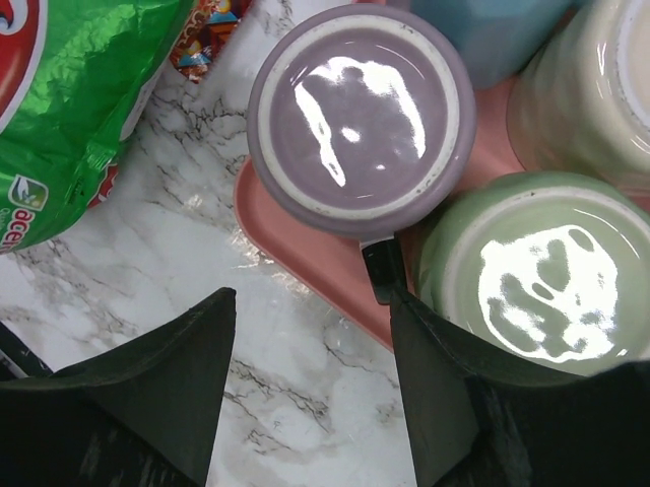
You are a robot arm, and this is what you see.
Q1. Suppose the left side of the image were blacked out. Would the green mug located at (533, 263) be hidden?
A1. no

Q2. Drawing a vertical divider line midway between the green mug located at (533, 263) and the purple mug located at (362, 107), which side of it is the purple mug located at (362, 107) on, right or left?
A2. left

